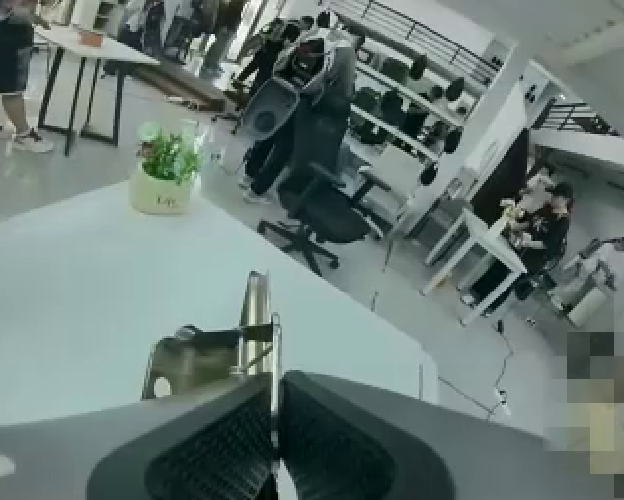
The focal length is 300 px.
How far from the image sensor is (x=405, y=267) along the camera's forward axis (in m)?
2.861

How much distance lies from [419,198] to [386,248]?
697mm

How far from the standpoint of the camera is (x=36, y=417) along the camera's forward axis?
222 millimetres

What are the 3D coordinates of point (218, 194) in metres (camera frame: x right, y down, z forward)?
(-0.738, -0.434, 2.249)

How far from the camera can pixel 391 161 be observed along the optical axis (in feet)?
9.293

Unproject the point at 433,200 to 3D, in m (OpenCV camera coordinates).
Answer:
(1.356, -0.533, 3.196)

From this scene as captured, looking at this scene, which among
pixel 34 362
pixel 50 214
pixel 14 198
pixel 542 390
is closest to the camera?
pixel 34 362

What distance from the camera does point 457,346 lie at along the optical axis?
225.7cm

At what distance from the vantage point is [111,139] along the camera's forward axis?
6.503ft

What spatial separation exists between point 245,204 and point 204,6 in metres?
4.213

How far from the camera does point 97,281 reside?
383 millimetres

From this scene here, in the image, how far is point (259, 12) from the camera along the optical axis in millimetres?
4511

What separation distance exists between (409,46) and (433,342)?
2807mm

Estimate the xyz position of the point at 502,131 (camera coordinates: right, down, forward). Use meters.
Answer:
(3.103, -1.838, 4.202)

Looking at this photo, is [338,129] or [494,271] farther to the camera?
[494,271]

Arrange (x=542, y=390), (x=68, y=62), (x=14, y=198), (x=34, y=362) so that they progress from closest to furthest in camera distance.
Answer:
(x=34, y=362) → (x=14, y=198) → (x=542, y=390) → (x=68, y=62)

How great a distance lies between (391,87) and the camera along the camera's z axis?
2926 millimetres

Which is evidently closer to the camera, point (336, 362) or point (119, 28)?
point (336, 362)

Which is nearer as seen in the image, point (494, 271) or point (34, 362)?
point (34, 362)

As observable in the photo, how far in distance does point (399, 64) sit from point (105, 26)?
405.3 centimetres

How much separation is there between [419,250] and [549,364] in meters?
2.060

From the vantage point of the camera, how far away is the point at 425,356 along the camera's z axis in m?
0.645

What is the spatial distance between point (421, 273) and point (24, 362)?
10.082 feet
